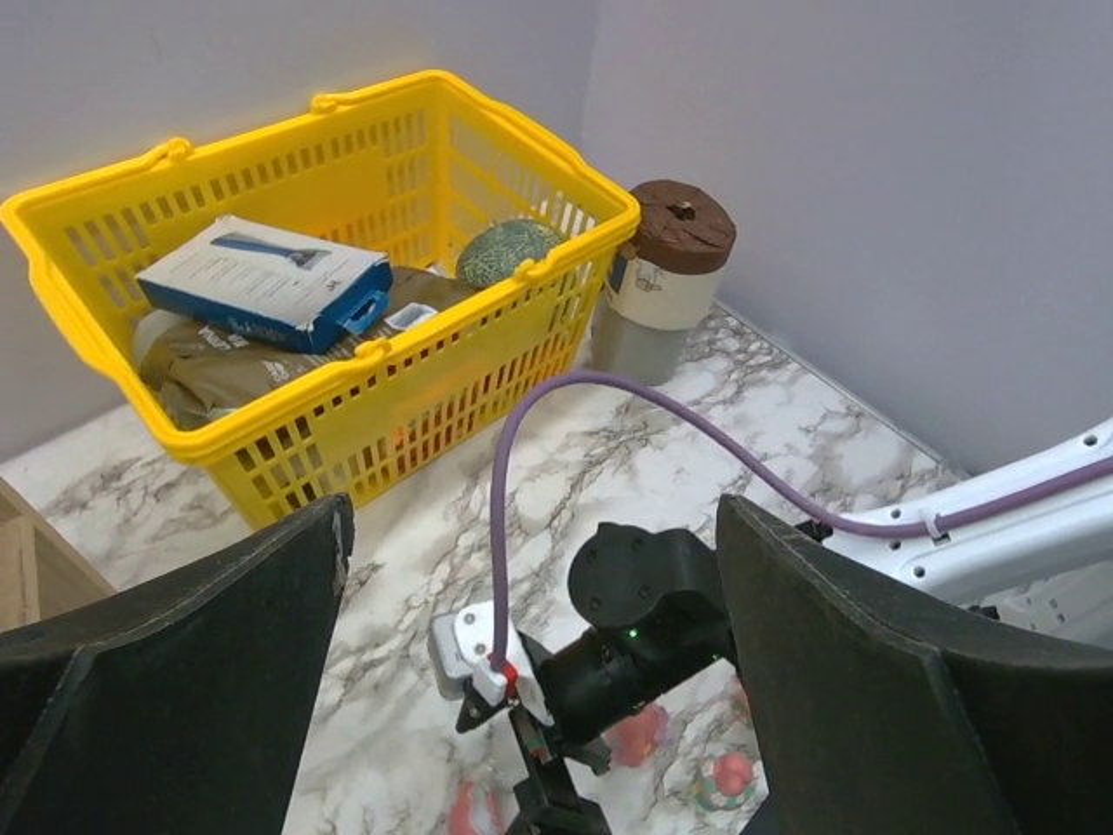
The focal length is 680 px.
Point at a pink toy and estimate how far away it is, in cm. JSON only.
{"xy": [477, 804], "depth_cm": 53.3}
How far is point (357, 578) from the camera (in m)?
0.635
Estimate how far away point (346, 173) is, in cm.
73.2
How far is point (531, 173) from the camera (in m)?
0.703
